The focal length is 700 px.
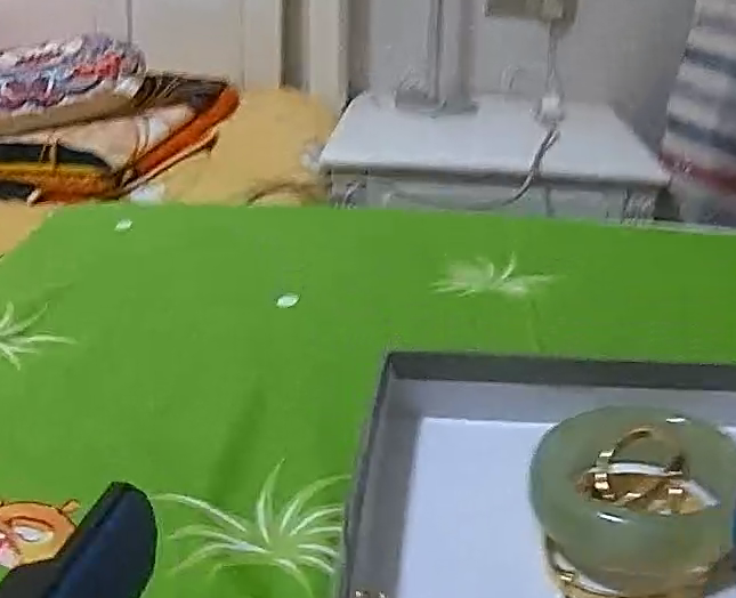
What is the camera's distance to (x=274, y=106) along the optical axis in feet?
3.990

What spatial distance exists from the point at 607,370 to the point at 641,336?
83mm

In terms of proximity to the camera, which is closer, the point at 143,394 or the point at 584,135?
the point at 143,394

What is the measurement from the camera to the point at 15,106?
0.910 metres

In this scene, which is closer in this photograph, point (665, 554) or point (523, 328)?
point (665, 554)

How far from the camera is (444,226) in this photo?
1.399ft

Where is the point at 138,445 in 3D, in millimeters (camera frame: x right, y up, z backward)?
(-89, -56, -259)

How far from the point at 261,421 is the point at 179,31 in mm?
1212

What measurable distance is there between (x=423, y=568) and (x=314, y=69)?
122.3 centimetres

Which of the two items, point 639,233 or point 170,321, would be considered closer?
point 170,321

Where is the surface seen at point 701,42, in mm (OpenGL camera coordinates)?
(525, 414, -985)

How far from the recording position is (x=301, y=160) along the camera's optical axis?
1.053m

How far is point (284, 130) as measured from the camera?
112.9cm

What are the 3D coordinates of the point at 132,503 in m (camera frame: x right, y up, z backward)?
(-0.040, -0.034, -0.109)

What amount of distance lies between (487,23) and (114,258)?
1069 mm

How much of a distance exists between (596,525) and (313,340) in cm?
16.7

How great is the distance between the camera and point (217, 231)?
425 mm

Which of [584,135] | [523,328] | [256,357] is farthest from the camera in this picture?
[584,135]

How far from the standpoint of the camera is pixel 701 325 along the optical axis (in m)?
0.331

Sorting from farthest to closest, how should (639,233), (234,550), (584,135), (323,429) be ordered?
(584,135), (639,233), (323,429), (234,550)

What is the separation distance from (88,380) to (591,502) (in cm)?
21.4

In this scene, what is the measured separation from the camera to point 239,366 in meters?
0.304

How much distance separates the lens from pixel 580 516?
0.633 ft
